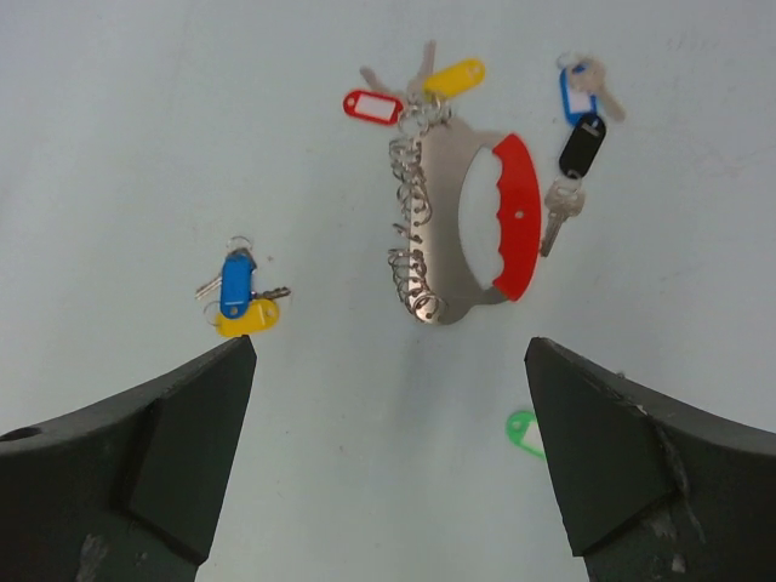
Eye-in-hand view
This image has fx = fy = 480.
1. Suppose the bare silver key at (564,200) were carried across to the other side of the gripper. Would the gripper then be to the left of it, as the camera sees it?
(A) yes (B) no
B
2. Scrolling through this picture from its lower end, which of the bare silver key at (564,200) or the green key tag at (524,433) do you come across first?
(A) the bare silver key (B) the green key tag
B
